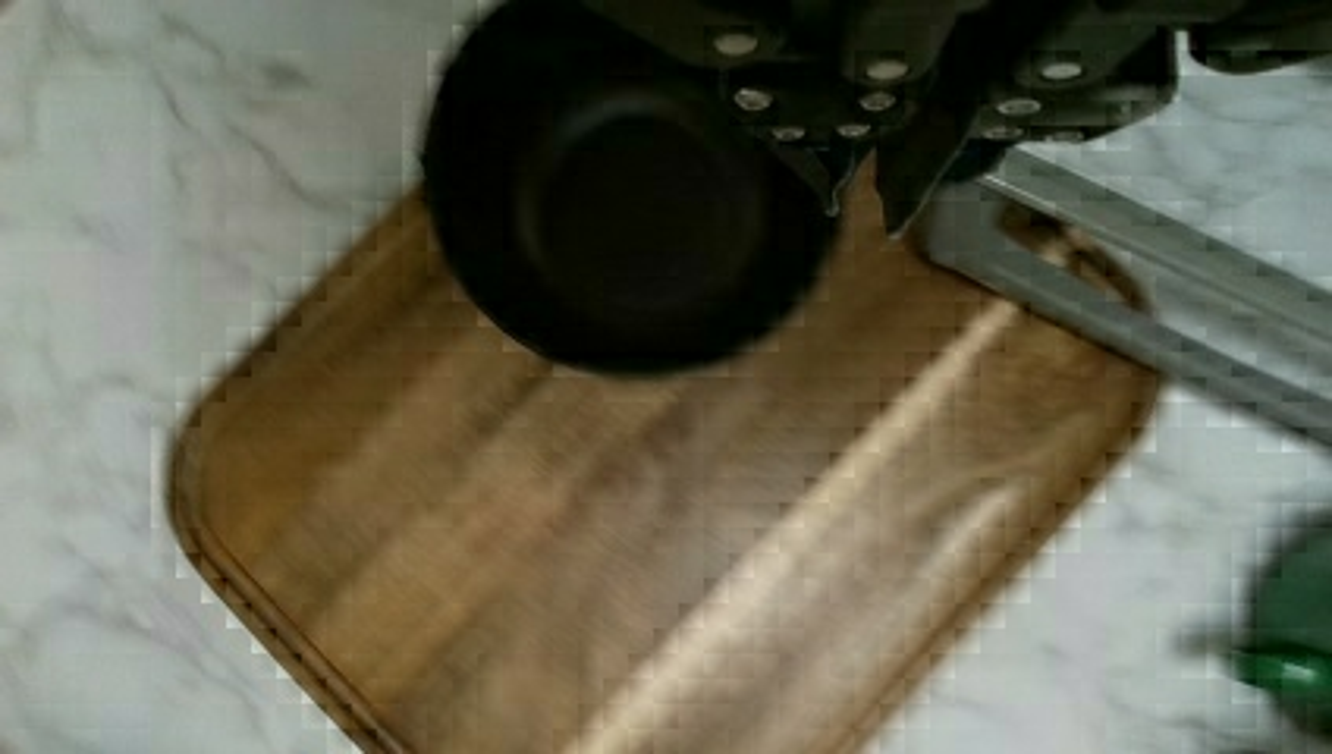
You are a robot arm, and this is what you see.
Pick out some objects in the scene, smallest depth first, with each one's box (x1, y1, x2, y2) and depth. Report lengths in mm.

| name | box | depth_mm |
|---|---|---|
| gray metal frame | [930, 151, 1332, 449] | 428 |
| wooden cutting board | [170, 176, 1159, 754] | 432 |
| black bowl | [424, 0, 836, 374] | 448 |

